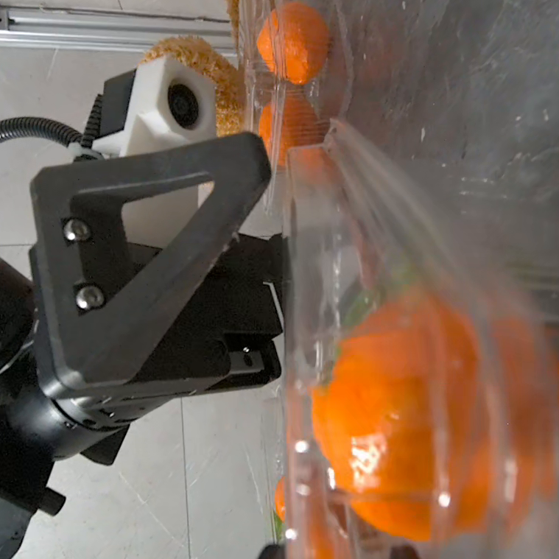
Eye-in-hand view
1. Estimate depth: the orange at [292, 43]. I need it in cm. Roughly is fine. Reply in plain English.
The depth is 38cm.
2. The orange at [292, 43] — how wide is it in reality, in cm? Roughly is fine. Reply in plain English.
That'd be about 5cm.
